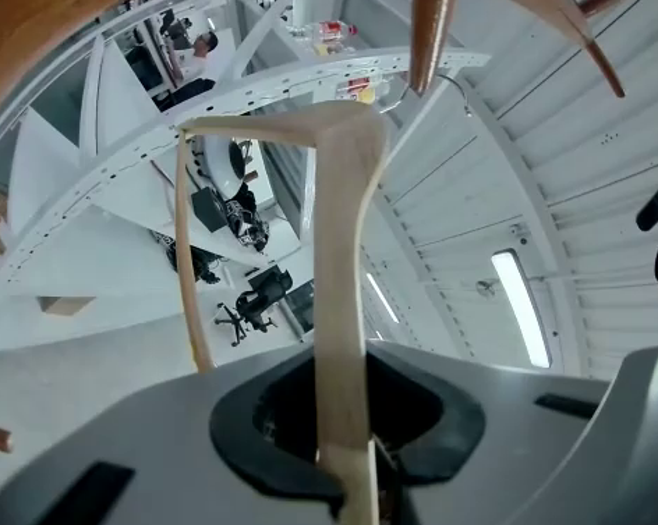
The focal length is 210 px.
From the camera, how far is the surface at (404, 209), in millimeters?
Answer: 2592 millimeters.
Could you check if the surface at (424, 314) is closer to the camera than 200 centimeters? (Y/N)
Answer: N
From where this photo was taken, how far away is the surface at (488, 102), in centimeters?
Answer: Maybe 96.1 centimeters.
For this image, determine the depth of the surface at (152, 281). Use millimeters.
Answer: Its depth is about 814 millimeters.
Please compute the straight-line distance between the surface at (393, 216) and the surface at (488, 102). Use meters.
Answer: Estimated: 1.936 meters.
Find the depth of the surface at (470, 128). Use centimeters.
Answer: It's about 121.5 centimeters away.
